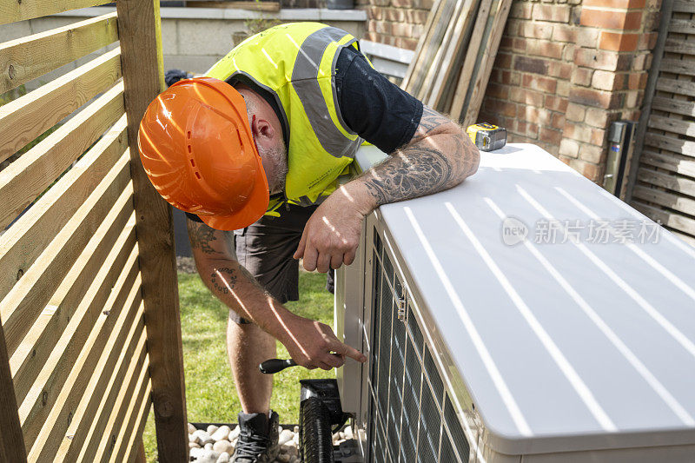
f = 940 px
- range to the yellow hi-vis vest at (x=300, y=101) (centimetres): 212.9
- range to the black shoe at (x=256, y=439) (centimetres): 272.0
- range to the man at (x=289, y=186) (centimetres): 225.4
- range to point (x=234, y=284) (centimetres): 231.0
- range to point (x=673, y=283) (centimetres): 156.1
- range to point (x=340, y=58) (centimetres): 214.0
